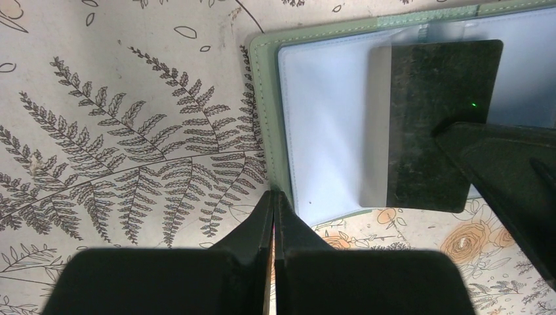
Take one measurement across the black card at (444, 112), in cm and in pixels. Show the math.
Actual size: about 8.4 cm
Opposite edges: (442, 210), (447, 43)
Size in the image = sqrt((447 - 442)^2 + (210 - 43)^2) = 167 px
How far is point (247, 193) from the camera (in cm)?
14.9
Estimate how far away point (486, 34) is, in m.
0.133
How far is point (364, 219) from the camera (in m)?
0.173
